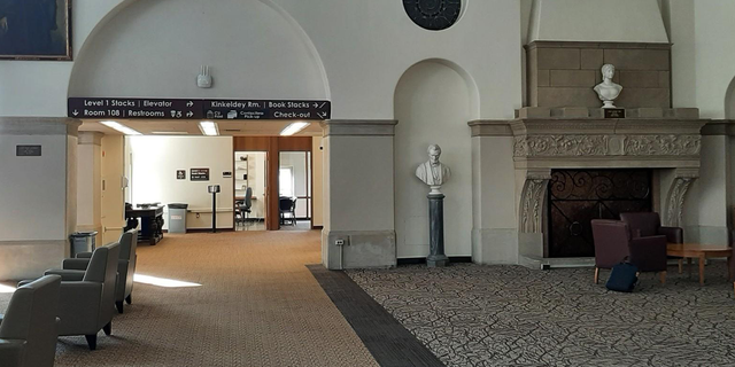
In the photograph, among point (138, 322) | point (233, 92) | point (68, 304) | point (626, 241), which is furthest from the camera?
point (233, 92)

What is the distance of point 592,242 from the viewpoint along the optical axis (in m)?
10.3

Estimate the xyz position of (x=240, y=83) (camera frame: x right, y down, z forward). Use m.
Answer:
(-1.83, -1.45, 9.47)

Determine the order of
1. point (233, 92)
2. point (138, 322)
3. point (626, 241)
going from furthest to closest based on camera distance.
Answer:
point (233, 92) → point (626, 241) → point (138, 322)

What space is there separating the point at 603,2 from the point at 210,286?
716cm

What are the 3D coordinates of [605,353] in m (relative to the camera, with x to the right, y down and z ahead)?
(1.80, 1.29, 4.96)

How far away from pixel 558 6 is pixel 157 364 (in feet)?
26.1

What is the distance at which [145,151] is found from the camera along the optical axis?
1681cm

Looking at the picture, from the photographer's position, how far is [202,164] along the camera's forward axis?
17125mm

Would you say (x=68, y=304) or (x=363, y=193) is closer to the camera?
(x=68, y=304)

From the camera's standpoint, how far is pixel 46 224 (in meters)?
8.80

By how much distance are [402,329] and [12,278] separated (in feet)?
19.0

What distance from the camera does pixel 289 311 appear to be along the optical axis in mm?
6629

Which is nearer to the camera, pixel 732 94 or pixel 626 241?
pixel 626 241

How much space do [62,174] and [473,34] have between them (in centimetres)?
617

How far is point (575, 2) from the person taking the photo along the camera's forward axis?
10.0 m

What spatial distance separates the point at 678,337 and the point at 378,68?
5674mm

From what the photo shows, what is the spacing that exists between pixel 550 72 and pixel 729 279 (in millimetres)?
3780

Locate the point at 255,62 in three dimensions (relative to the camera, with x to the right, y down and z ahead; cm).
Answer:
(-162, -175, 949)

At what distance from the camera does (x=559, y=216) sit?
1023 cm

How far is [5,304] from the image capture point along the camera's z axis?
686 centimetres

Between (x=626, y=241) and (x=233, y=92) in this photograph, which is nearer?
(x=626, y=241)

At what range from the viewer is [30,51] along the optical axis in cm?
877
